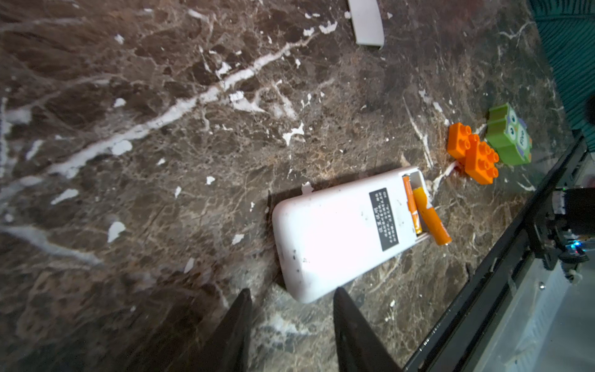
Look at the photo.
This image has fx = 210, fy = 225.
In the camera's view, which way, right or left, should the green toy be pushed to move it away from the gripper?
right
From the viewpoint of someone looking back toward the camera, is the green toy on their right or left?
left
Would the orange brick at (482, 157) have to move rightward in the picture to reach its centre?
no
